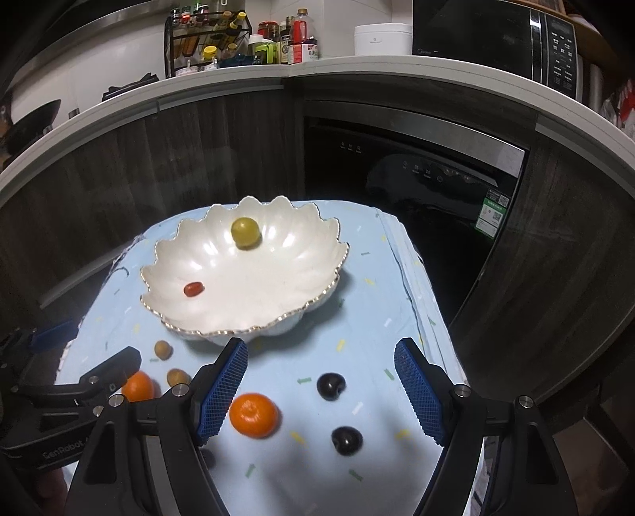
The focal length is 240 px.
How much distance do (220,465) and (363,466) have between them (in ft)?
0.439

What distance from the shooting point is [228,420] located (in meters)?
0.202

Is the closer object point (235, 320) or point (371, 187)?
point (235, 320)

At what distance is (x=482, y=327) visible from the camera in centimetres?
44.2

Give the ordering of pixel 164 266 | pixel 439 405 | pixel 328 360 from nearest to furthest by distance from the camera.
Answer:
pixel 439 405
pixel 328 360
pixel 164 266

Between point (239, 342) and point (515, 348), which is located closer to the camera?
point (239, 342)

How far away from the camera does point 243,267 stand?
368 millimetres

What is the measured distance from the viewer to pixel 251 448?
0.182m

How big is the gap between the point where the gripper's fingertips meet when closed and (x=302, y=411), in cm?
13.1

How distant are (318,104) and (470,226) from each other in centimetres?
49.1

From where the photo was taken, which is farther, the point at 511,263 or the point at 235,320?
the point at 511,263

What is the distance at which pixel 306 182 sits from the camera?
0.760m

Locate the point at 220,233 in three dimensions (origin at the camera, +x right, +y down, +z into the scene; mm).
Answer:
(-171, -71, 398)

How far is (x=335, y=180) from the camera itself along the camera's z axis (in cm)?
64.8

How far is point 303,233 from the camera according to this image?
386 mm

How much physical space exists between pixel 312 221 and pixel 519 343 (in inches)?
19.09

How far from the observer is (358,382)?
23.5 cm

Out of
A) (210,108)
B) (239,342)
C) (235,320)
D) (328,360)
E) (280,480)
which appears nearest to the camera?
(239,342)

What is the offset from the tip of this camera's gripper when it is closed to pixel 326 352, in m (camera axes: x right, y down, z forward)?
(0.008, 0.051, 0.136)

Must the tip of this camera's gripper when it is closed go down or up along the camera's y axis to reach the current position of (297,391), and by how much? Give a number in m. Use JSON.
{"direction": "down", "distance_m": 0.084}

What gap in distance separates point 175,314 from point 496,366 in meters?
0.647

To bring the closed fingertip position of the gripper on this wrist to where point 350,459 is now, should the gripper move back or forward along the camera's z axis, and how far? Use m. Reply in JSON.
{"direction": "forward", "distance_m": 0.044}

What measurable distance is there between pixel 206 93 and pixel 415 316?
674 millimetres

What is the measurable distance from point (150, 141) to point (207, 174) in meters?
0.199

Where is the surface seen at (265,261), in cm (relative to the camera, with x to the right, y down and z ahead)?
(-8.4, -2.0, 37.8)

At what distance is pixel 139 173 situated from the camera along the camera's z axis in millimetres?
457

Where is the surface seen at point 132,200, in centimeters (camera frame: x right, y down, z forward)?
(-48.7, -19.3, 48.3)
